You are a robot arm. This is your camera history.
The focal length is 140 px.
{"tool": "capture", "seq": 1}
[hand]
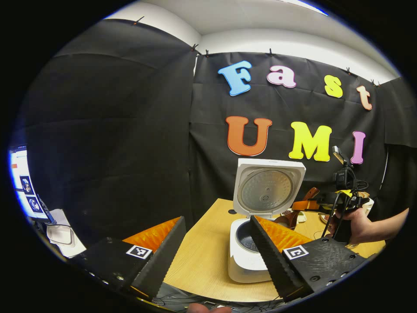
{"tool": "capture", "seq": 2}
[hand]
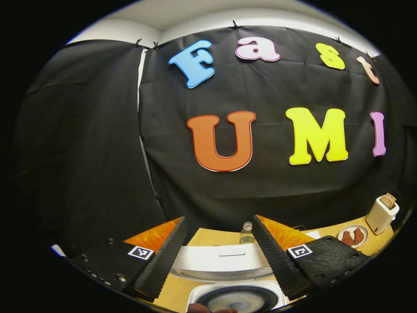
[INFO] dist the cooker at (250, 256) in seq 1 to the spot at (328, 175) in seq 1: 89.7 cm.
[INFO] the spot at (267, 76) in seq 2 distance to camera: 49.4 cm.
